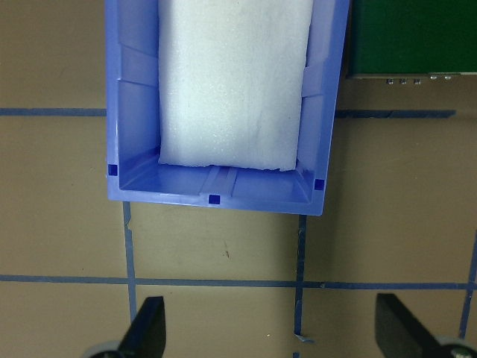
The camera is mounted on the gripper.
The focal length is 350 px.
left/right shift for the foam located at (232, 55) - 2.3 cm to the left
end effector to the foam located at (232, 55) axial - 24.3 cm
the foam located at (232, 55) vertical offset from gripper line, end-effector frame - 16.9 cm up
